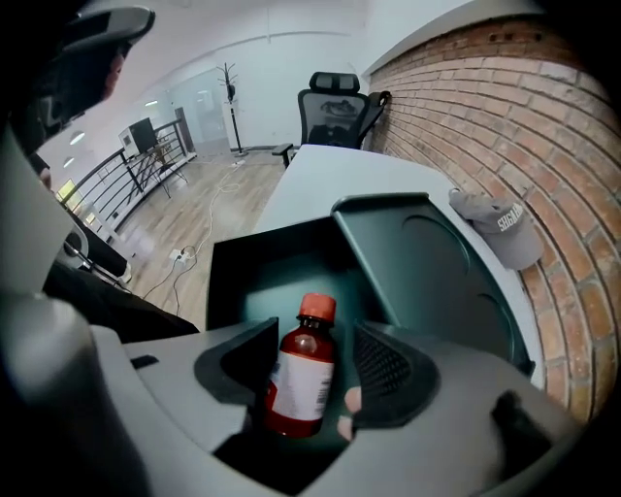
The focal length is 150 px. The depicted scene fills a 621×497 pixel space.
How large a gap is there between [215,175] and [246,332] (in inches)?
107.81

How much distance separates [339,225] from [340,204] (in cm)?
2.2

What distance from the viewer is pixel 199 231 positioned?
1246 millimetres

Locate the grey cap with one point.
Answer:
[499, 227]

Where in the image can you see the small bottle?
(302, 373)

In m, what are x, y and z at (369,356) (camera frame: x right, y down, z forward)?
(0.033, 0.064, 0.072)

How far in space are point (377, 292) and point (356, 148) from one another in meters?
1.30

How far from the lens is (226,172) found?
2.01 m

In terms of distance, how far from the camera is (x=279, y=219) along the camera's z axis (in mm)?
235

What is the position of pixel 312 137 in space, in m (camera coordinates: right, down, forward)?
(-0.001, -0.881, 0.998)

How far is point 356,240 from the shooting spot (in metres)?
0.12

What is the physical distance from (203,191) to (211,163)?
119.2 cm

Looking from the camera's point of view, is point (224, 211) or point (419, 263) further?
point (224, 211)

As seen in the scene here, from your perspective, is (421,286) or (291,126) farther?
(291,126)

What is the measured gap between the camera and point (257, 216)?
1.38m

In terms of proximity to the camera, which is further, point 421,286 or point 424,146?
point 424,146

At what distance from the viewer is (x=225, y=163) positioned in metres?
2.26

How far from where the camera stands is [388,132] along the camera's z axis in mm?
1030

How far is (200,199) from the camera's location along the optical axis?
157.4 cm
